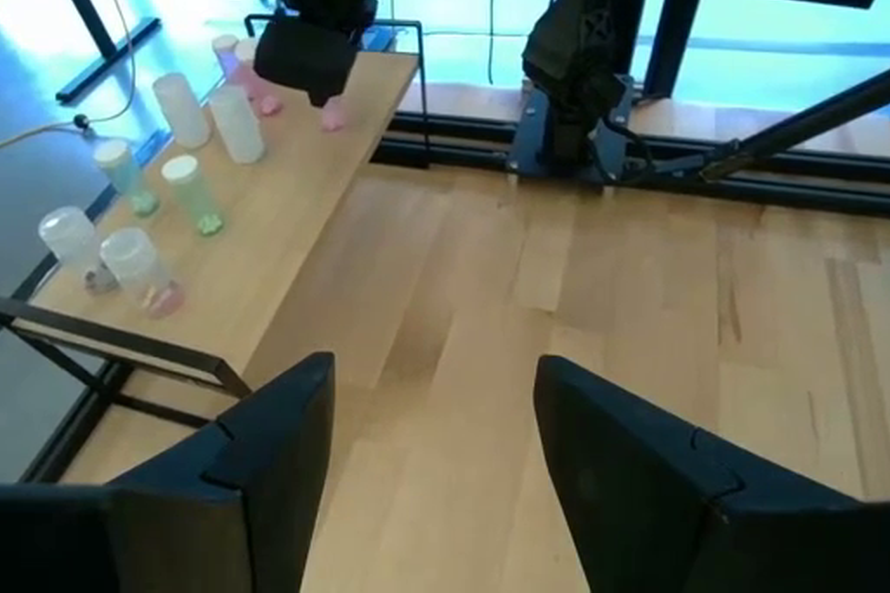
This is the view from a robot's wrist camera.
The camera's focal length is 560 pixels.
Which half of the frame is the better place to drop a tool that must not touch the translucent white bottle near x=129, y=254, left or right? Right
Going to the white cap near x=183, y=167 and then back again, does the gripper move leftward first, in the camera's view? Yes
Pushing it toward the image centre, which direction does the white cap near x=183, y=167 go: right or left? Right
